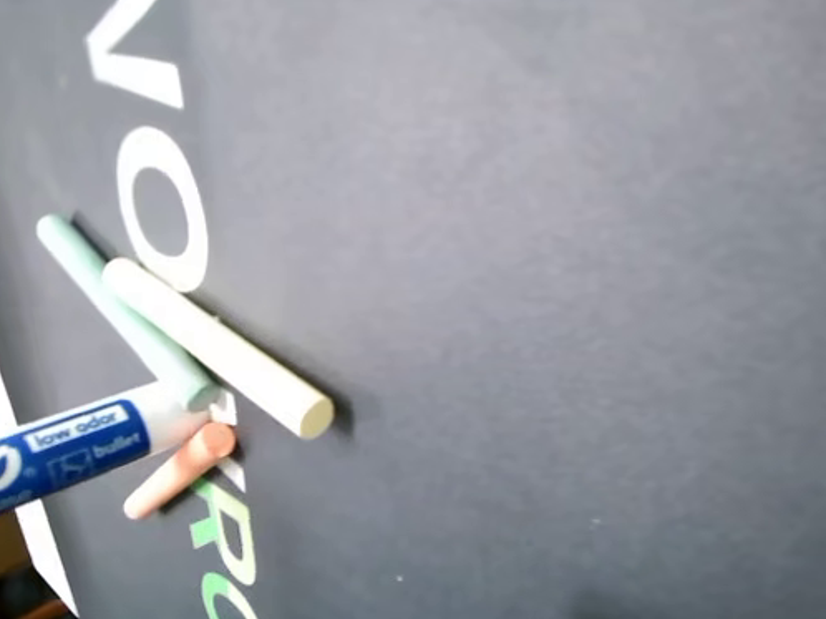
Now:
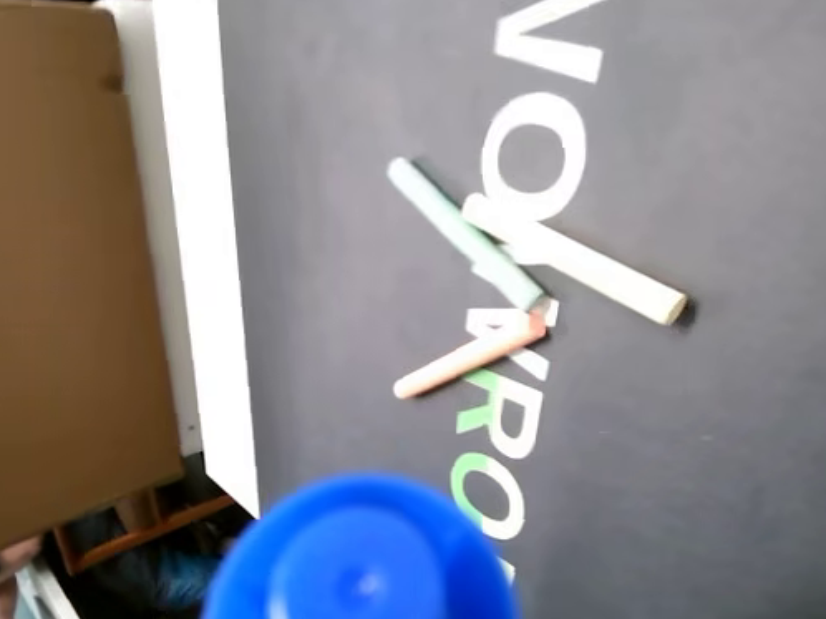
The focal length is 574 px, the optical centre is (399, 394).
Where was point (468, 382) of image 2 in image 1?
[193, 492]
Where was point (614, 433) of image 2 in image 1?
[318, 564]
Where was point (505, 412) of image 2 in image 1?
[225, 527]
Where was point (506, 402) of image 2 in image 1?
[223, 515]
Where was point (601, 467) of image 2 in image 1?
[317, 603]
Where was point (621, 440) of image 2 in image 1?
[325, 573]
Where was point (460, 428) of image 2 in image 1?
[196, 544]
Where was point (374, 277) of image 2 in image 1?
[83, 358]
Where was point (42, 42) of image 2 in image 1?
out of view
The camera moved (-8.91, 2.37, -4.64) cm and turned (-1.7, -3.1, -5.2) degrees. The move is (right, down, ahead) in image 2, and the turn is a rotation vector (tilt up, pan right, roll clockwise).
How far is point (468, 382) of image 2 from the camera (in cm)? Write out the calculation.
Same point in image 1: (193, 492)
Lens distortion: small
Without the rotation = (193, 492) rotated by (1.7, 3.1, 5.2) degrees = (221, 456)
Parallax in x = 221 - 468 = -247 px
Pixels from centre = 221 - 399 = -178 px
Depth = (focal length * move right - pixels from centre * move ahead) / parallax = (574 * (-8.91) - (-178) * (-4.64)) / (-247) = (-5114.34 - 825.92) / (-247) = -5940.26 / (-247) = 24.0 cm
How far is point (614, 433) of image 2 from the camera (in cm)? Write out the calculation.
Same point in image 1: (318, 564)
Lens distortion: small
Without the rotation = (318, 564) rotated by (1.7, 3.1, 5.2) degrees = (336, 538)
Parallax in x = 336 - 614 = -278 px
Pixels from centre = 336 - 399 = -63 px
Depth = (focal length * move right - pixels from centre * move ahead) / parallax = (574 * (-8.91) - (-63) * (-4.64)) / (-278) = (-5114.34 - 292.32) / (-278) = -5406.66 / (-278) = 19.4 cm
